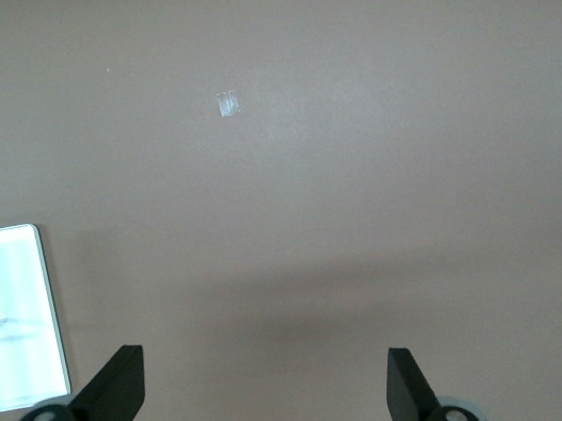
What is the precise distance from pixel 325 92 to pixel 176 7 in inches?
8.60

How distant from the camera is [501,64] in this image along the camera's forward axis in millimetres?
499

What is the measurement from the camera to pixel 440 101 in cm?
50.7

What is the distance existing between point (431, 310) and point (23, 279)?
537mm

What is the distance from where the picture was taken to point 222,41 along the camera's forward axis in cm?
52.0

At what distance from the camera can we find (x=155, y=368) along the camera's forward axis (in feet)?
1.825

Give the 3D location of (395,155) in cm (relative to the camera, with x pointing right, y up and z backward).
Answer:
(14.4, 7.0, -51.6)

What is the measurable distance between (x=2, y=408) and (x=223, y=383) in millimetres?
303

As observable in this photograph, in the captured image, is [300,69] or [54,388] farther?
[54,388]

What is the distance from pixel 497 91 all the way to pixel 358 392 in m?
0.424

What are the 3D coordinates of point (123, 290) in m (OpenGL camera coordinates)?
(-0.207, -0.105, -0.552)

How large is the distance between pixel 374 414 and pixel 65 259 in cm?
45.5

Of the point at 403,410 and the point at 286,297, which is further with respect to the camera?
the point at 286,297

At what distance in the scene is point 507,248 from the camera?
515 mm

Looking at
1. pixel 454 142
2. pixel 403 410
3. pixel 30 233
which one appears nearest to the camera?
pixel 403 410

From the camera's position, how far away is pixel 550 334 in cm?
51.9

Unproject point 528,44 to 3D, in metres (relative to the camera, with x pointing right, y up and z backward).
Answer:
(0.308, 0.207, -0.495)

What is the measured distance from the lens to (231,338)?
547mm

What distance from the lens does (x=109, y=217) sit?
1.792 feet

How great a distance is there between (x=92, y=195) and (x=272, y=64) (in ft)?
0.949

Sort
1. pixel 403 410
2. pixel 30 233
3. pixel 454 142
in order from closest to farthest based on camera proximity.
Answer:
pixel 403 410 < pixel 454 142 < pixel 30 233

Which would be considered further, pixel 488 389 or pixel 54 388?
pixel 54 388

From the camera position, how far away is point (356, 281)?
53.0cm
